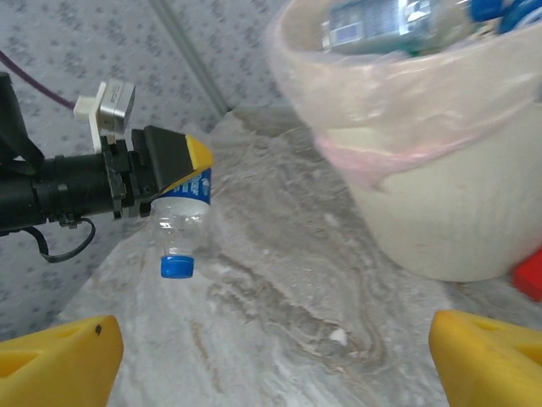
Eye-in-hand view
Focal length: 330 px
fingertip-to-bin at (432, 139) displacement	Right by 10.3 cm, up by 1.9 cm, forward by 14.0 cm
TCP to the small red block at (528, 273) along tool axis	20.0 cm
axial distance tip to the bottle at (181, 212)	20.7 cm
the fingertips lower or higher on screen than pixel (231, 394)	Higher
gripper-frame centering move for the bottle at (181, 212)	Left by 8.5 cm, down by 6.7 cm
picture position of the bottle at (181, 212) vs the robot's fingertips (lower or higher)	Higher
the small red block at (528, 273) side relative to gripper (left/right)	Right
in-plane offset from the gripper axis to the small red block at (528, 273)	Right by 25.9 cm, down by 13.3 cm
